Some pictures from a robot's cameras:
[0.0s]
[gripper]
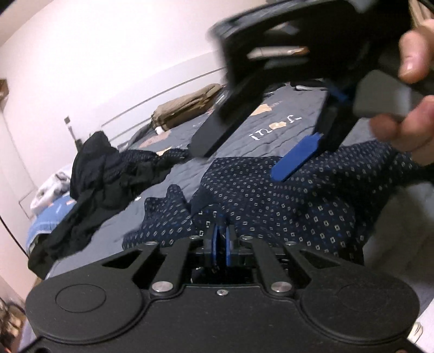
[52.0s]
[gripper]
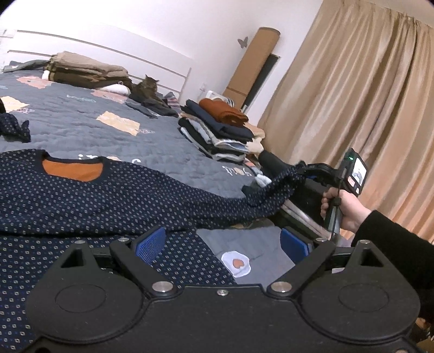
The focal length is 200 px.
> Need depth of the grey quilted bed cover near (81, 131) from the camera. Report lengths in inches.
approximately 20.9in
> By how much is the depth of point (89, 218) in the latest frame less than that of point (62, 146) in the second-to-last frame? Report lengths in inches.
50.8in
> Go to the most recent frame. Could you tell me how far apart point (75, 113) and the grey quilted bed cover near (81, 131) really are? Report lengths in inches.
approximately 7.1in
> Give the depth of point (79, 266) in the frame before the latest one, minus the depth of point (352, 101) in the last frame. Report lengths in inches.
-37.0in
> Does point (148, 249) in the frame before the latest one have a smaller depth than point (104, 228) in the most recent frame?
yes
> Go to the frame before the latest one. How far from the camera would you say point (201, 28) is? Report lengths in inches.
approximately 61.9in
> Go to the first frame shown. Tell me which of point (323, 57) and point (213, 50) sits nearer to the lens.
point (323, 57)
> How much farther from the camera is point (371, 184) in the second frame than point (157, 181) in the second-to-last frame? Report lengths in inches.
23.4in
